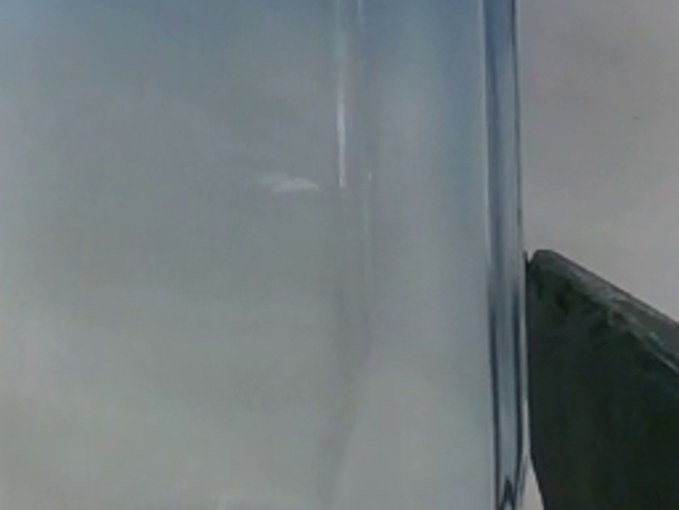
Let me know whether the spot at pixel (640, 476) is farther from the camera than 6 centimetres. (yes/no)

yes

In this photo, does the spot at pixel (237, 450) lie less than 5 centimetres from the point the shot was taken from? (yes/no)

no

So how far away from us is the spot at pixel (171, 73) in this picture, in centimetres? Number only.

10.4

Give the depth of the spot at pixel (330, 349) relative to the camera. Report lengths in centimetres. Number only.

11.0

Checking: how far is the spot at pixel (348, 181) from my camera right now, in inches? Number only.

4.3

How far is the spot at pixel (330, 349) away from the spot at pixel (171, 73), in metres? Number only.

0.030

